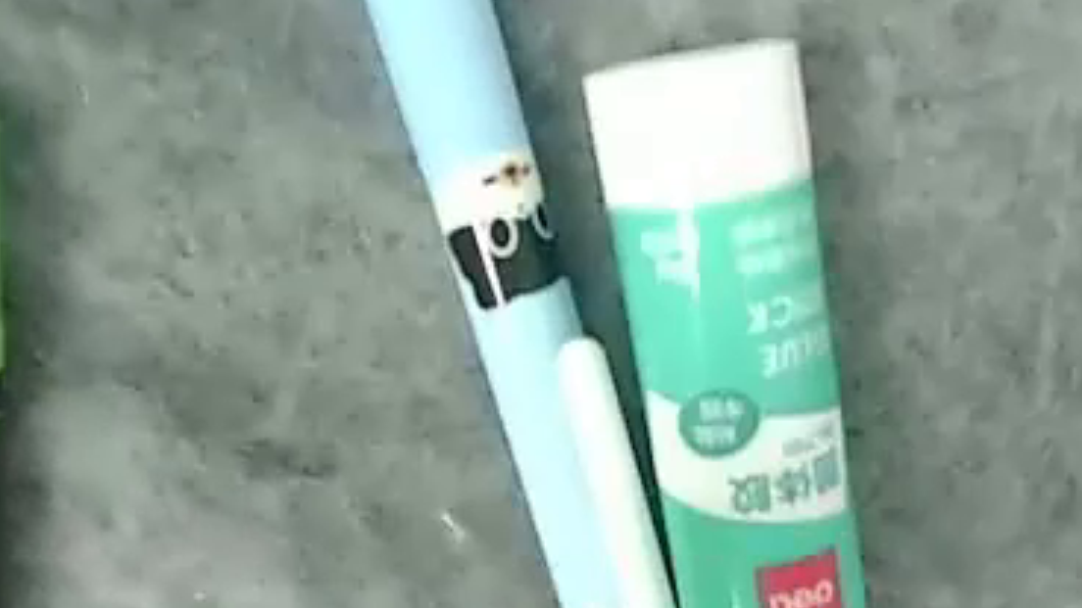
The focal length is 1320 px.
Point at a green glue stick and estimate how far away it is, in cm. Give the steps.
Position in the image: (704, 136)
Edges: (655, 460), (841, 435)
Apparent span = √((841 − 655)² + (460 − 435)²) = 188 px
Actual span ≈ 1.9 cm
Depth = focal length × actual span ÷ apparent span = 1320 × 1.9 ÷ 188 = 13.3 cm
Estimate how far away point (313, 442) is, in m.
0.143
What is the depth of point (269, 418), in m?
0.142
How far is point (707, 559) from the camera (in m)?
0.136
